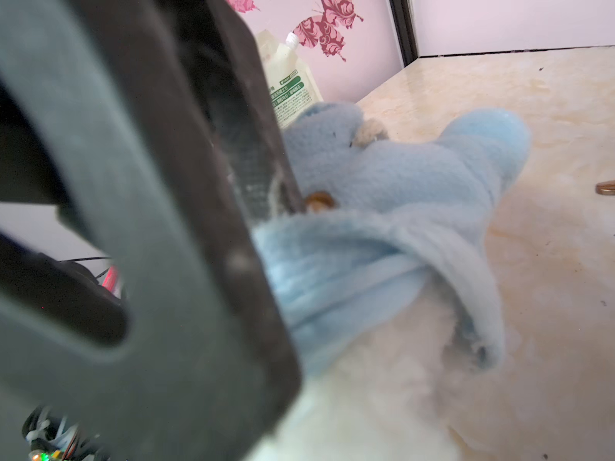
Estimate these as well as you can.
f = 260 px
the white fur located at <365, 412> lateral displacement: 0.006m to the right
